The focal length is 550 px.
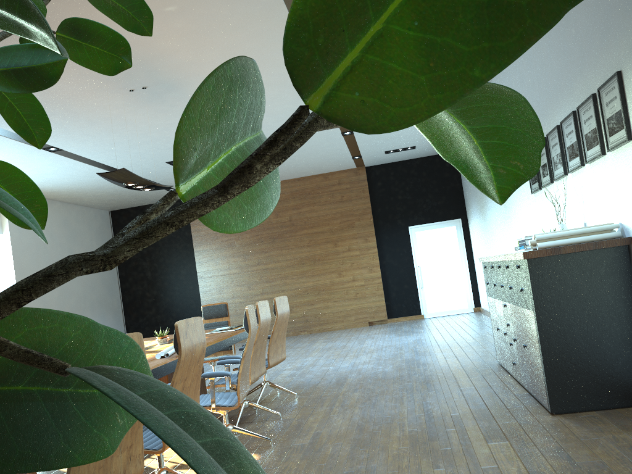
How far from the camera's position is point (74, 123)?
281 inches

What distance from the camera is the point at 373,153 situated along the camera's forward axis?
11538 millimetres

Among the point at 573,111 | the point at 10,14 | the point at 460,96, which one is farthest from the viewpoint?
the point at 573,111

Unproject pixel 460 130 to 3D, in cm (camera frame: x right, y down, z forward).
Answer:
(14, -13, 54)

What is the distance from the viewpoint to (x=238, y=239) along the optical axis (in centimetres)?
1324

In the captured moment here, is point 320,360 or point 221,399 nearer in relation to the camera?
point 221,399

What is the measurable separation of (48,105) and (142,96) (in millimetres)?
1078

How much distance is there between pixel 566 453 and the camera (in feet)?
10.8

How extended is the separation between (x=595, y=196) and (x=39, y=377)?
16.1ft

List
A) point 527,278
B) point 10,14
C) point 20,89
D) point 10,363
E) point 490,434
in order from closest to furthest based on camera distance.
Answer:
point 10,363 < point 10,14 < point 20,89 < point 490,434 < point 527,278

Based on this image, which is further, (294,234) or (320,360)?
(294,234)

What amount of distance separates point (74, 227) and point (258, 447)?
31.6ft

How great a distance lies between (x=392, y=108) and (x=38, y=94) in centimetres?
676

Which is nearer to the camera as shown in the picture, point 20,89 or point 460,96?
point 460,96

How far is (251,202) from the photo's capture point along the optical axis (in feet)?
1.38

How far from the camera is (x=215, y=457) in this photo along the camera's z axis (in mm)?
311

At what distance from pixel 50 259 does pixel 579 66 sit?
33.9ft

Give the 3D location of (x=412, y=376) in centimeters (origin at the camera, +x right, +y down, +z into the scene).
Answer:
(110, 130, 622)

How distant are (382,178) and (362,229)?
1.30 meters

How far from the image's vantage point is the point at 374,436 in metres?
4.17

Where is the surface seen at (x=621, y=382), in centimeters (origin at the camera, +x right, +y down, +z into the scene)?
(222, 88, 399)

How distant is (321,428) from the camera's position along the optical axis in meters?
4.63

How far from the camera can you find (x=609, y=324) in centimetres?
400
